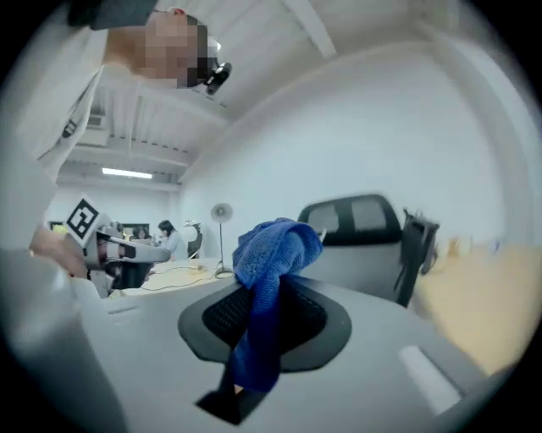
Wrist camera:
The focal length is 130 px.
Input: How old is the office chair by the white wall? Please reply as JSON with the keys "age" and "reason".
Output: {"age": null, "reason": "A photo can't show how old the chair is."}
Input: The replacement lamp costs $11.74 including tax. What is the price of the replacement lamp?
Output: The replacement lamp costs $11.74.
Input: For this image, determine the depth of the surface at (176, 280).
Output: The depth is 564 millimeters.
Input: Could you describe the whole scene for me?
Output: This is a bright, white-walled indoor workspace seen through a wide fisheye lens, with a gripper holding a crumpled blue fabric item in the middle. A person with a blurred face leans in at the upper left, and an office chair stands near the wall. Further back there are desks, a standing fan-like object and someone else with dark hair.
